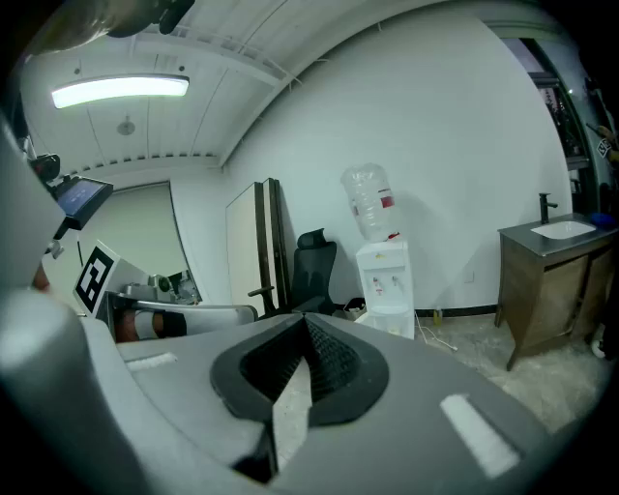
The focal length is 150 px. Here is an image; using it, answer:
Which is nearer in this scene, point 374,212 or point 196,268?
point 374,212

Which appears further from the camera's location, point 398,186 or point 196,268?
point 196,268

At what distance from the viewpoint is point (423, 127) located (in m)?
0.745

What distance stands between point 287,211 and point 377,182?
1112 millimetres

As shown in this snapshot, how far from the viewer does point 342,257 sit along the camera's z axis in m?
1.406

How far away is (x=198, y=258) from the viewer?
182.5cm

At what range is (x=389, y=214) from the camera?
2.513 feet

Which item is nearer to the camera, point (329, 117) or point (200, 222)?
point (329, 117)

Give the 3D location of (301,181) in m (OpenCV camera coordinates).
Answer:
(-0.091, -0.677, 1.476)

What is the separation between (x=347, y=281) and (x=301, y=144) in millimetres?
1520

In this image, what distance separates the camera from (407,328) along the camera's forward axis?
819 mm

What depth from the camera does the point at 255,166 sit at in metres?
1.801

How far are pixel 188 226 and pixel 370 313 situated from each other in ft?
8.046

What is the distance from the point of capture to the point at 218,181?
83.51 inches

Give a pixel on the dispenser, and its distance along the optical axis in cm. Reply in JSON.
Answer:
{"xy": [386, 281], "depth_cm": 80.4}

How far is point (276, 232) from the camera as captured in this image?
58.91 inches

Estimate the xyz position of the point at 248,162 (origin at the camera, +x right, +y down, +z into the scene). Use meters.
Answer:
(-0.899, -1.197, 1.874)

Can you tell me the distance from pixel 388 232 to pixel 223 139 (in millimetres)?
2507
